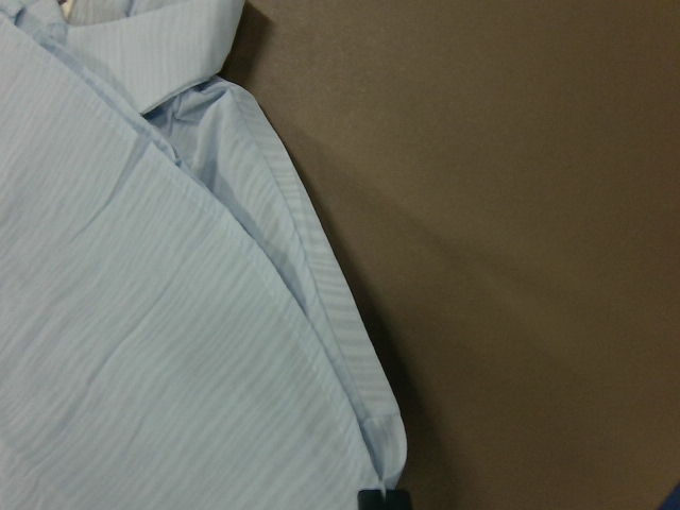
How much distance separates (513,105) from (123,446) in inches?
8.71

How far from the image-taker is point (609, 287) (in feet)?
0.578

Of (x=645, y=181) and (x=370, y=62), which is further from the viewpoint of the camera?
(x=370, y=62)

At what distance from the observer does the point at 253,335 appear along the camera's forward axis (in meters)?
0.209

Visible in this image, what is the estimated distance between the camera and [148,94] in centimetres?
22.8

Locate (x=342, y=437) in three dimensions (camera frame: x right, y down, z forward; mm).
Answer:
(0, 70, 188)

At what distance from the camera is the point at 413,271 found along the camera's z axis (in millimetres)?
196

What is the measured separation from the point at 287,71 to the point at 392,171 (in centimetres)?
6.7

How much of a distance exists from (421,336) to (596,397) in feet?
0.213

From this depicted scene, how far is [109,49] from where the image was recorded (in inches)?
9.60

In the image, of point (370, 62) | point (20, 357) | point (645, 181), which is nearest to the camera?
point (645, 181)

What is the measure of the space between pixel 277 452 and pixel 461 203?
0.125 m

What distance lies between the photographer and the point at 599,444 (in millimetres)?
173

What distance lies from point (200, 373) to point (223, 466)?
1.58 inches

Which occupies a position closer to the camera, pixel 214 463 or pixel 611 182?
pixel 611 182

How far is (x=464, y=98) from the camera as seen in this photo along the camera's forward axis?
0.643 feet

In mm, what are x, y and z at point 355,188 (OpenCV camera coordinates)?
(6, -27, 205)

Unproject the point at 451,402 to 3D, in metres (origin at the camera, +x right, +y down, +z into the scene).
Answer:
(0.042, 0.057, 0.188)

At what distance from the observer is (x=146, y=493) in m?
0.216

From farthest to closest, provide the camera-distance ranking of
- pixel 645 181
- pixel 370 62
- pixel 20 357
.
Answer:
pixel 20 357 > pixel 370 62 > pixel 645 181

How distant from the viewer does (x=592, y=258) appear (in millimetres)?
178

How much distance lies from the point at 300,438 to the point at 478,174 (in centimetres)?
12.7

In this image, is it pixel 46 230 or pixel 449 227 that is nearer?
pixel 449 227
